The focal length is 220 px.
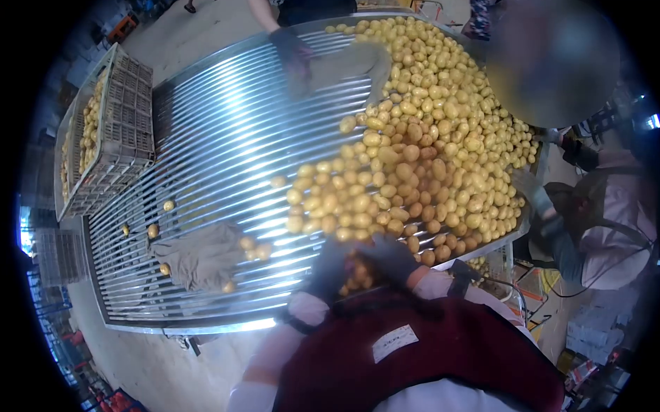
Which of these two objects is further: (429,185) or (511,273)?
(511,273)

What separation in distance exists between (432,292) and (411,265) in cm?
7.3

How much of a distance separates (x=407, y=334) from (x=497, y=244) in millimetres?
466

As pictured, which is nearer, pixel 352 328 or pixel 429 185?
pixel 352 328

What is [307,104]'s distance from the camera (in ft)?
1.970

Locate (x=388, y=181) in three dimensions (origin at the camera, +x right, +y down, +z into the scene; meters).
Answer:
(0.153, -0.066, 0.544)

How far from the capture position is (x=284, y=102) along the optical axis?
0.610 metres

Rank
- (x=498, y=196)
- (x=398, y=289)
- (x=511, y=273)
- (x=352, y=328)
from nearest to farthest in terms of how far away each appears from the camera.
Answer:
(x=352, y=328) < (x=398, y=289) < (x=498, y=196) < (x=511, y=273)

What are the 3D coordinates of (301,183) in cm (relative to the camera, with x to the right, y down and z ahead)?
(-7.5, -5.7, 55.3)

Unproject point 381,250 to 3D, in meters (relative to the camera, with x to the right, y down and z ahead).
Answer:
(0.111, 0.095, 0.449)

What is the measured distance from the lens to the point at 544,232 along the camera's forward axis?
0.405 m

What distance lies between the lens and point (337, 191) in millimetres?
538

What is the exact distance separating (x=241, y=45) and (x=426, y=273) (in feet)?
3.111

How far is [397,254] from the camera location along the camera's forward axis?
42.5 cm

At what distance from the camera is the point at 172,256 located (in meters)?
0.562

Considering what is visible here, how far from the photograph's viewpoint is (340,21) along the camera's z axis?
611mm

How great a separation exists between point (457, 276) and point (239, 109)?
2.516 ft

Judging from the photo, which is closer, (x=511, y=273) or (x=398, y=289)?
(x=398, y=289)

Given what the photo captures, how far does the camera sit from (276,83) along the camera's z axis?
24.21 inches

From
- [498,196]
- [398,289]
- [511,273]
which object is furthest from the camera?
[511,273]

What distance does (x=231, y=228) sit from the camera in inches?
21.86

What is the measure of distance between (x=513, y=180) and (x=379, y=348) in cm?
66.5

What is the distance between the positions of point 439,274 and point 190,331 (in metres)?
0.729
